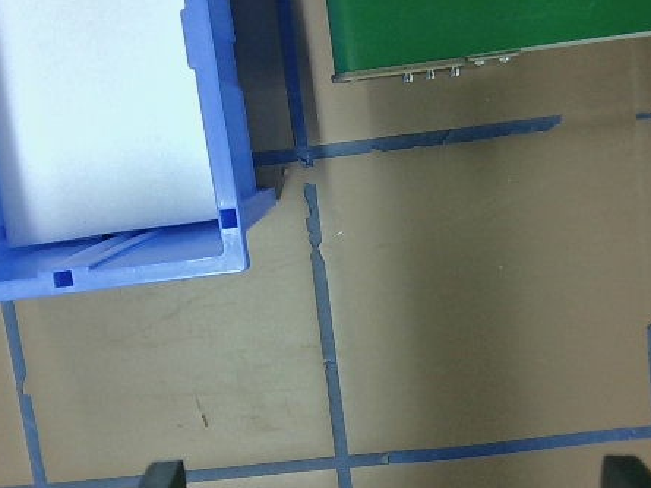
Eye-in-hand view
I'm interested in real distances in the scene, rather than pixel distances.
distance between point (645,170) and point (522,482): 9.8 inches
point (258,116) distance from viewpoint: 19.1 inches
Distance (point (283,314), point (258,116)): 5.8 inches
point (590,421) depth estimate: 19.8 inches
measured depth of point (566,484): 20.2 inches
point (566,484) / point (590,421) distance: 2.1 inches
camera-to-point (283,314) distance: 20.0 inches
